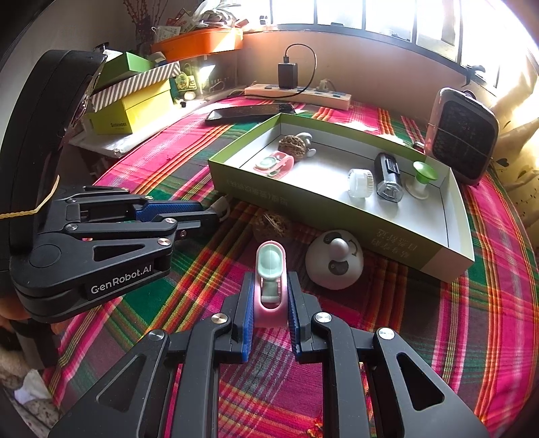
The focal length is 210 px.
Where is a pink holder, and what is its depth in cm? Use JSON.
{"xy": [274, 317], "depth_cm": 9.8}
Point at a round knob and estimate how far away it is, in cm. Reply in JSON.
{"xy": [339, 248], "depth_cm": 12.5}
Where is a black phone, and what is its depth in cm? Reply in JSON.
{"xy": [248, 113], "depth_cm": 32.7}
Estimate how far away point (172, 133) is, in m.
0.325
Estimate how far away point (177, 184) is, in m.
0.219
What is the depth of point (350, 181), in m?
0.182
